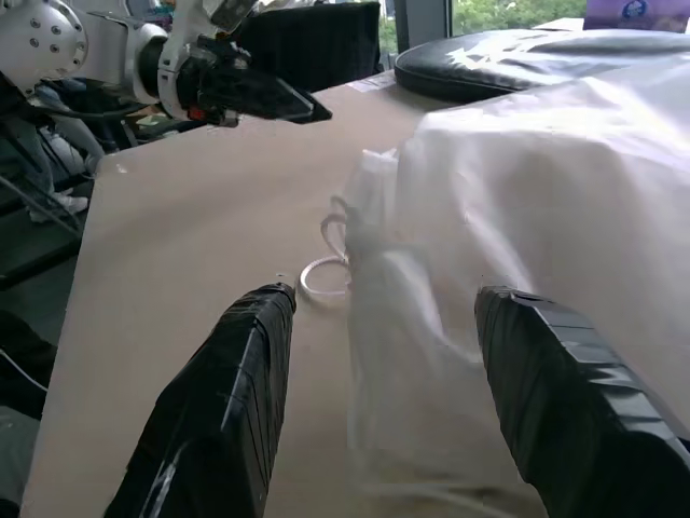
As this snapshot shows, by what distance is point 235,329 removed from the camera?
7.4 centimetres

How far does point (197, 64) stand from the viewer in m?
0.297

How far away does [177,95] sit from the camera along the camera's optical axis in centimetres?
30.9

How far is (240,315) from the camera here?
0.079 m

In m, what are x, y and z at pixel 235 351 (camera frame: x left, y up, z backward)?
(0.017, -0.015, -0.068)

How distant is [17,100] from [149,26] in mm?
110

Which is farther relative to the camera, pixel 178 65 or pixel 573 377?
pixel 178 65

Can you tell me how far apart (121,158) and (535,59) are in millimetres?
527

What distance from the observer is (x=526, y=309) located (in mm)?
77

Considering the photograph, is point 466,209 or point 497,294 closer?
point 497,294

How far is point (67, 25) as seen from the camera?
29.0 centimetres

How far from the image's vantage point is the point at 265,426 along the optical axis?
72 millimetres

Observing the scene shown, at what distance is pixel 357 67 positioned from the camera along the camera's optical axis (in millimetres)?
838

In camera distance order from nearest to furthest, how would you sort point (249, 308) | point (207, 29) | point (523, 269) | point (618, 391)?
point (618, 391) → point (249, 308) → point (523, 269) → point (207, 29)

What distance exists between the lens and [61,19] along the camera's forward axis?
0.288 m

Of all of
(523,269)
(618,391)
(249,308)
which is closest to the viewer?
(618,391)

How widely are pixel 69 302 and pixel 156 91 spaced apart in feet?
0.551

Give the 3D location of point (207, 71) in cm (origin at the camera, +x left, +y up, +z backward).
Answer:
(9.3, 13.3, -29.6)

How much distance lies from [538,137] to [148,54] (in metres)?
0.298

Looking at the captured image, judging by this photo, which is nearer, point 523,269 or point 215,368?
point 215,368

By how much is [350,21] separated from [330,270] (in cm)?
73.2

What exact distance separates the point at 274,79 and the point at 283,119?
0.089 feet

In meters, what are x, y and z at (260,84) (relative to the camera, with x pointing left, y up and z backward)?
(0.055, 0.122, -0.292)
